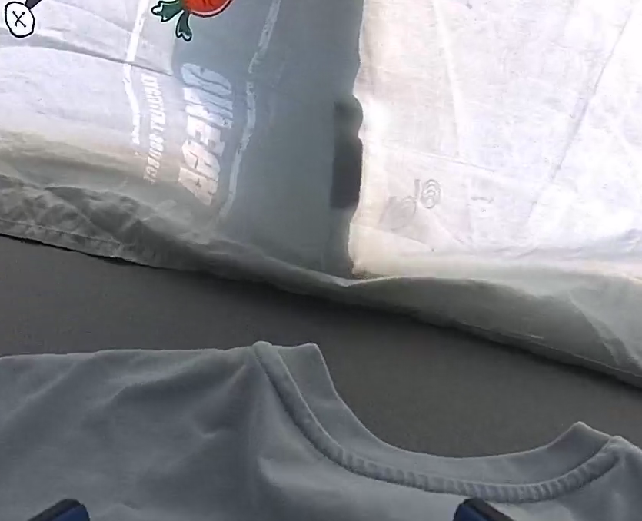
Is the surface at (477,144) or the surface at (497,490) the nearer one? The surface at (497,490).
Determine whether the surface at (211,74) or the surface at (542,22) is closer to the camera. The surface at (542,22).
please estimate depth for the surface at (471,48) 9 in.
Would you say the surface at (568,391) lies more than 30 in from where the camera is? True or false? False.
